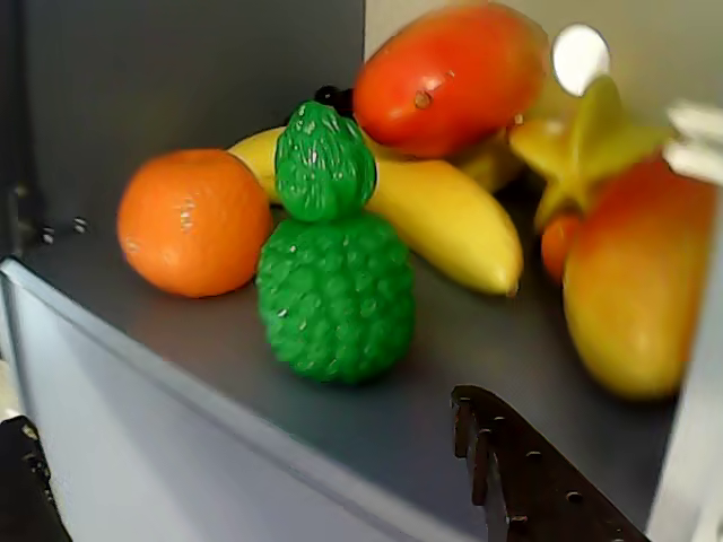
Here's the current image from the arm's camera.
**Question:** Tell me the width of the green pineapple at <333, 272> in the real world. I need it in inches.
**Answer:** 1.4

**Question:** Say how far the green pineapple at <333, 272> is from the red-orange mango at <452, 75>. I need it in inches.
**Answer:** 4.7

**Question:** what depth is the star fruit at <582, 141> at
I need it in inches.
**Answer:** 10.5

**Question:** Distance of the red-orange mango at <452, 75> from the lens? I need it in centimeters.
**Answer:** 27.4

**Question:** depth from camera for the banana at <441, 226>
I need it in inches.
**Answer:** 10.6

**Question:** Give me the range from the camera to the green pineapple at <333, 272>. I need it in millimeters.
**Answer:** 187

